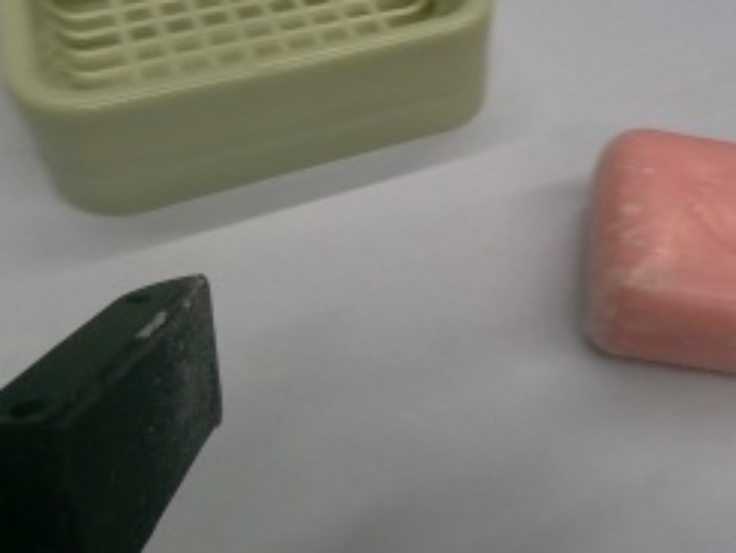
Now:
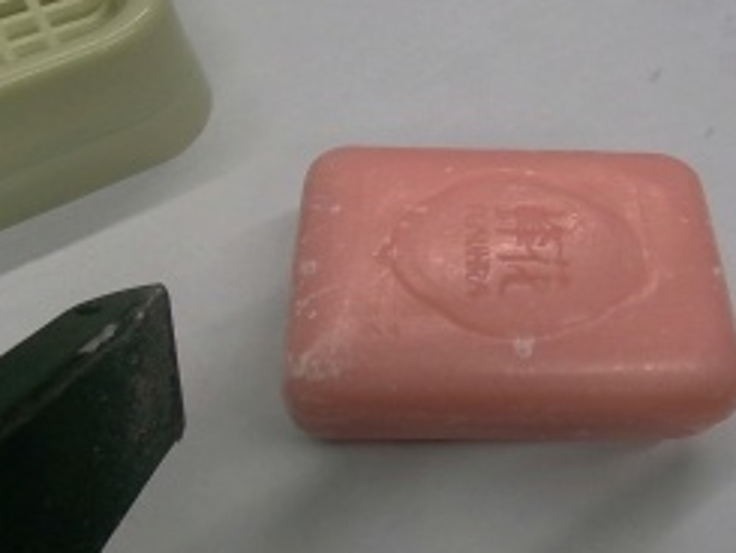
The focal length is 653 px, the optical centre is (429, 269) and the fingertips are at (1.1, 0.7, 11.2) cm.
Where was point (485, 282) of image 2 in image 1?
out of view
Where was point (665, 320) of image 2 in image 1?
out of view
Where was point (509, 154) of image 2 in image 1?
out of view
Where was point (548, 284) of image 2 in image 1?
out of view
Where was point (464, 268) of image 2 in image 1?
out of view
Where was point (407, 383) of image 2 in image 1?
[714, 303]
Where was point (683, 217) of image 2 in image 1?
out of view
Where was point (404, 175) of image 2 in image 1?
[698, 155]
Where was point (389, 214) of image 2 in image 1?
[691, 181]
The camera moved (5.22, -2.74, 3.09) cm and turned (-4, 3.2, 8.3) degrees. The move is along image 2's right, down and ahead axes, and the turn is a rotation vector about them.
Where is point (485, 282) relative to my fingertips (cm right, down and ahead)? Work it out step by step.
Match in image 1: out of view, so can't triangulate
Depth ≈ 10.7 cm
Right of the camera = (x - centre x) * depth / focal length = (485 - 429) * 10.7 / 653 = 0.9 cm
Down from the camera = (y - centre y) * depth / focal length = (282 - 269) * 10.7 / 653 = 0.2 cm
From the fingertips = (right, down, depth) - fingertips = (0.9, 0.2, 10.7) - (1.1, 0.7, 11.2) = (-0.2, -0.5, -0.5) cm
Would the fingertips close on that exact spot? yes
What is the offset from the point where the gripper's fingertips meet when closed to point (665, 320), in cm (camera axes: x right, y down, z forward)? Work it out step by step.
Match in image 1: out of view, so can't triangulate
Depth ≈ 10.5 cm
Right of the camera = (x - centre x) * depth / focal length = (665 - 429) * 10.5 / 653 = 3.8 cm
Down from the camera = (y - centre y) * depth / focal length = (320 - 269) * 10.5 / 653 = 0.8 cm
From the fingertips = (right, down, depth) - fingertips = (3.8, 0.8, 10.5) - (1.1, 0.7, 11.2) = (2.7, 0.1, -0.7) cm
Would the fingertips close on that exact spot? maybe
